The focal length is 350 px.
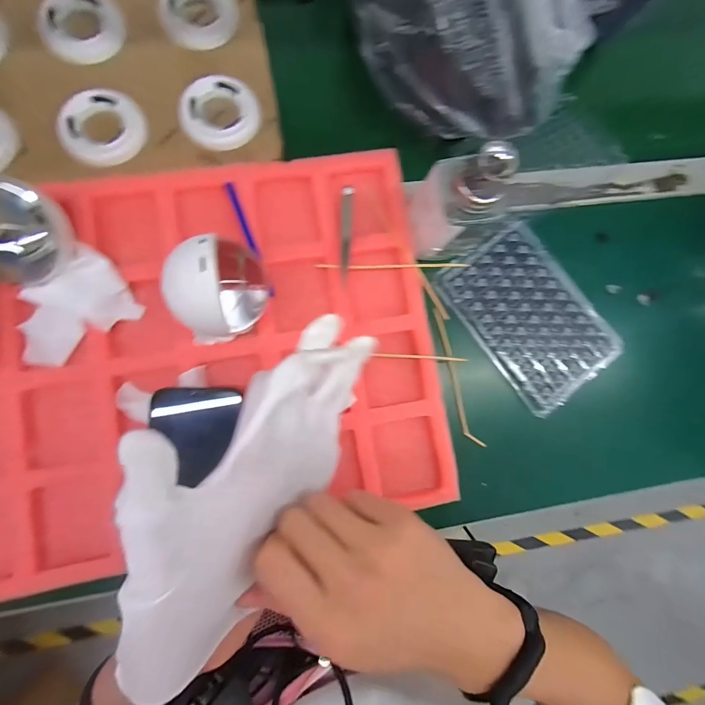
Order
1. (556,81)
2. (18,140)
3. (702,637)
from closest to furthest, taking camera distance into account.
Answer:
(556,81) < (18,140) < (702,637)

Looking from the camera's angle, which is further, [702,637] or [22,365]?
[702,637]

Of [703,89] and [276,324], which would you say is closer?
[276,324]

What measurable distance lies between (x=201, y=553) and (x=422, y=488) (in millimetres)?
202

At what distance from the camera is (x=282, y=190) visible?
1.042ft

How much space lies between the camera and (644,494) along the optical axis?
1155 mm

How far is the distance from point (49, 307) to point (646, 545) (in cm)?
161.6

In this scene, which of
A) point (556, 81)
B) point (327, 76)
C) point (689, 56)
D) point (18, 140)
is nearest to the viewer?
point (556, 81)

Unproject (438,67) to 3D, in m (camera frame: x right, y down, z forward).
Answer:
(0.073, -0.243, 0.296)

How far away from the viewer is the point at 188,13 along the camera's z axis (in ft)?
1.105

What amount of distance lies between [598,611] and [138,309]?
1499 mm

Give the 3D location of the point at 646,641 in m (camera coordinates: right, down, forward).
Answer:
(0.917, 0.899, 1.085)

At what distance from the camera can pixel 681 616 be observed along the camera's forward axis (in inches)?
43.24

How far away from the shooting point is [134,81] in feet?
1.226

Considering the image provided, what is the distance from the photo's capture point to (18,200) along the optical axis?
0.787ft

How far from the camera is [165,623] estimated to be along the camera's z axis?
15.6 cm

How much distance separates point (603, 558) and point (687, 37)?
134.3 cm

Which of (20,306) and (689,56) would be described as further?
(689,56)

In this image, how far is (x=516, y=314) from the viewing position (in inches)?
13.62

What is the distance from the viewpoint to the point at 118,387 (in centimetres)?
29.4

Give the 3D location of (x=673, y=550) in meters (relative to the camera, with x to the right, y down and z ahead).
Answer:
(1.046, 0.645, 1.134)

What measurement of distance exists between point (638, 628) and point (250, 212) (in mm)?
1594

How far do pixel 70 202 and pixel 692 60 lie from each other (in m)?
0.984
